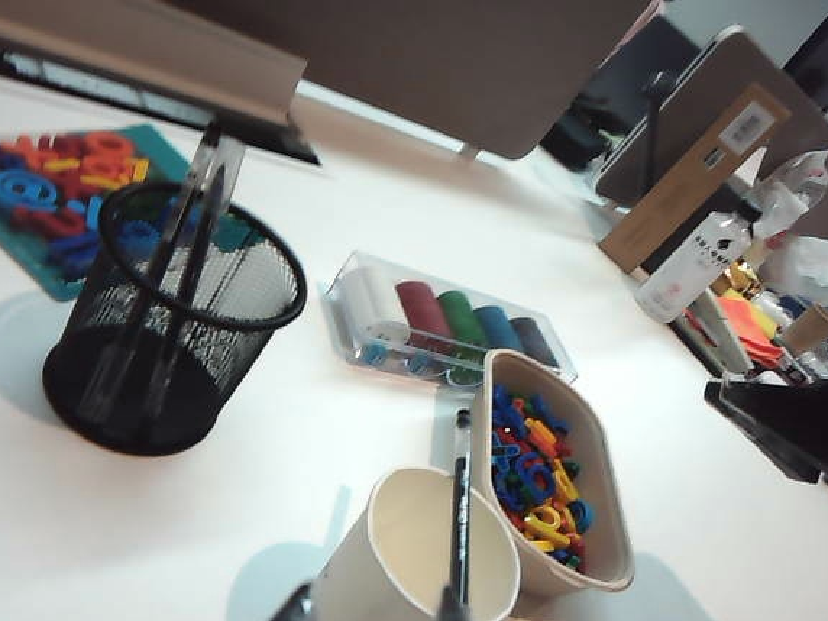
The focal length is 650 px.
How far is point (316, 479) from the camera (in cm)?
36.3
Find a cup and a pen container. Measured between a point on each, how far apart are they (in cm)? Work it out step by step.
Cup: at (377, 589), depth ~ 24.2 cm
Pen container: at (158, 346), depth ~ 27.4 cm
Offset in the image plane ~ 13.0 cm
Depth offset = 27.4 - 24.2 = 3.2 cm
Distance = sqrt(offset in the image plane**2 + depth offset**2) = sqrt(13.0**2 + 3.2**2) = 13.4 cm
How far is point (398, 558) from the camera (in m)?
0.316
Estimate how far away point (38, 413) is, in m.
0.296
